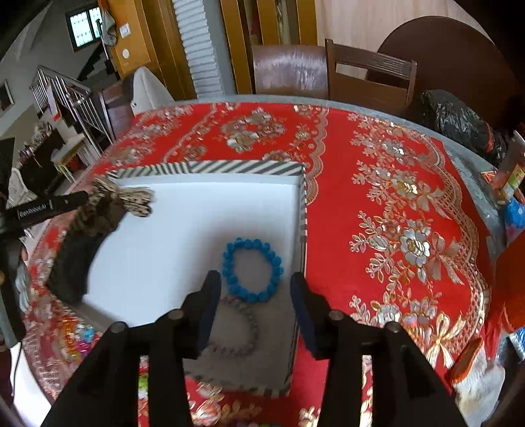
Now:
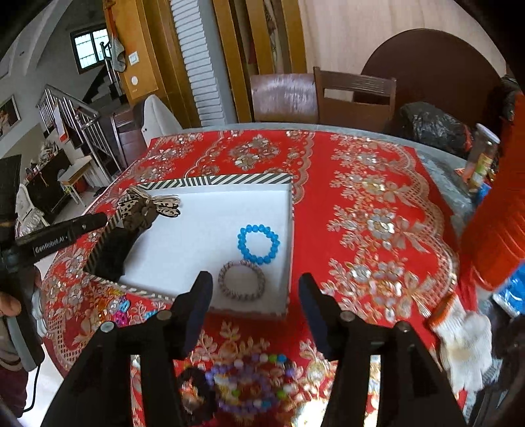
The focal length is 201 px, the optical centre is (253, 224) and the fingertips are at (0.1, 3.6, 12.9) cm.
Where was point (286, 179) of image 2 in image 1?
[294, 170]
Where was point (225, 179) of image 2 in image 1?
[211, 166]
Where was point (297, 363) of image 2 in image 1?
out of view
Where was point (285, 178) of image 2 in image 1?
[292, 169]
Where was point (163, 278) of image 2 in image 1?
[131, 303]
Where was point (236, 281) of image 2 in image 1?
[218, 326]
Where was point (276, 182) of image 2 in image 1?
[280, 173]
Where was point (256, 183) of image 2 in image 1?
[252, 173]
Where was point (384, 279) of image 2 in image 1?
[415, 324]
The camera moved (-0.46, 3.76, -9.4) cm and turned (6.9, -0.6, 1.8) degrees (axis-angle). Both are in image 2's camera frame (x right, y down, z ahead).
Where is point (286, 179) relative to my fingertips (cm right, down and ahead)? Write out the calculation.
In image 1: (294, 170)
Lens distortion: small
Corrected for the turn = (294, 170) rotated by (-6.9, 0.6, -1.8) degrees = (294, 194)
Disparity in y = 194 - 179 = 15 px
Pixels from centre = 194 - 224 = -30 px
Depth = (focal length * move down - pixels from centre * move ahead) / disparity = (201 * 3.76 - (-30) * (-9.4)) / 15 = (755.76 - 282) / 15 = 473.76 / 15 = 31.6 cm
Right of the camera: about 5.3 cm
Down from the camera: about -7.4 cm
From the fingertips = (right, down, depth) - fingertips = (5.3, -7.4, 31.6) - (0.1, 3.6, 12.9) = (5.2, -11.0, 18.7) cm
Would closing now pinch that exact spot? no
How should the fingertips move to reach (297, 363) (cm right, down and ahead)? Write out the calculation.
In image 1: out of view, so can't triangulate
Depth: about 16.7 cm
Right of the camera: about 4.6 cm
Down from the camera: about 14.3 cm
From the fingertips = (right, down, depth) - fingertips = (4.6, 14.3, 16.7) - (0.1, 3.6, 12.9) = (4.5, 10.7, 3.8) cm
Would closing now pinch that exact spot? no
